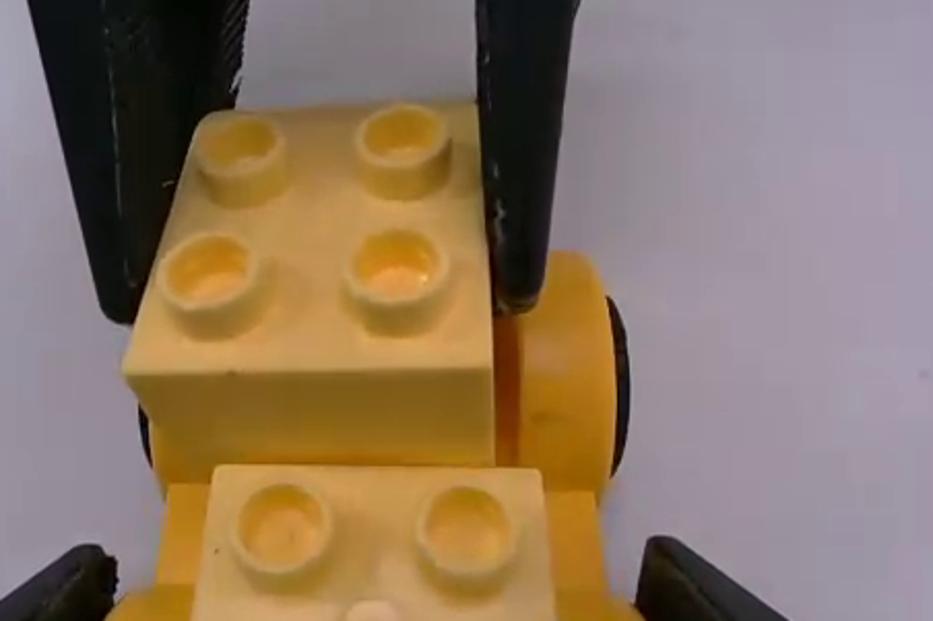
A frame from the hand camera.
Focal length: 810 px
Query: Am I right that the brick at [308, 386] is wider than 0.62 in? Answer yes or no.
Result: yes
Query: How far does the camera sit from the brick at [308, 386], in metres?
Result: 0.072 m
